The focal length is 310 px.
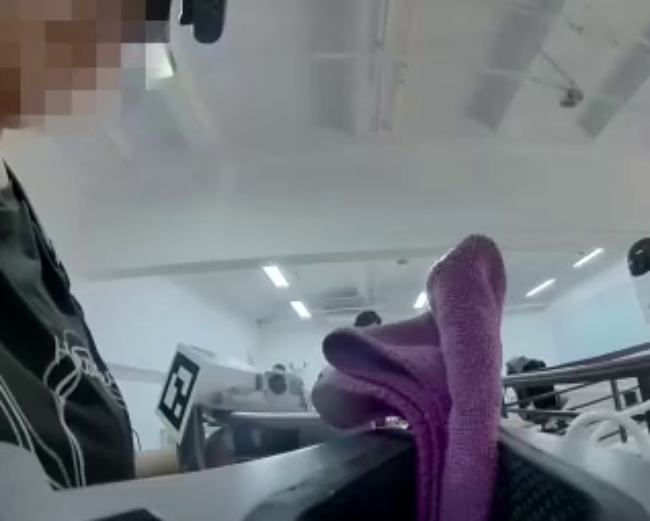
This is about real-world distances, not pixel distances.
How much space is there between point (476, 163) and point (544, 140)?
105.6cm

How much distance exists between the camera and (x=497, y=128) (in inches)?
114.80

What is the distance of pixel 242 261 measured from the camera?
294.5 cm

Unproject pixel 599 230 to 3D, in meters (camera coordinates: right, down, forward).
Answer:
(3.080, -0.404, 2.582)

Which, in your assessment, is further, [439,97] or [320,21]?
[439,97]

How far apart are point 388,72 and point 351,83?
0.362 metres

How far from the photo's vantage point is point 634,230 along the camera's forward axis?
8.188 ft

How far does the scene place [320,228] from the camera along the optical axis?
290.0cm

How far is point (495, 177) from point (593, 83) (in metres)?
1.632

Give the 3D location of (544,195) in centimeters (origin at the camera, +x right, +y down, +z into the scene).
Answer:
(233.4, -77.1, 276.3)

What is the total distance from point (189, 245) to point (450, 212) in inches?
98.43

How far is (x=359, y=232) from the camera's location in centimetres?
283.9

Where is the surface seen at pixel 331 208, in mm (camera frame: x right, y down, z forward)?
(47, -482, 2942)

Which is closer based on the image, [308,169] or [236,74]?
[236,74]

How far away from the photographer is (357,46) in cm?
221.4

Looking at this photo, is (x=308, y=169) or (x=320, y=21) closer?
(x=320, y=21)

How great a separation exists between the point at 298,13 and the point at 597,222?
369.2cm

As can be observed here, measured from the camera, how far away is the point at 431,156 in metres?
2.995

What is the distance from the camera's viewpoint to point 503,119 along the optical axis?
9.193 feet

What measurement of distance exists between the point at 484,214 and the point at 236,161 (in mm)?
2542

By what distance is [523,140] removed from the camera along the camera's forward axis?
2.968m
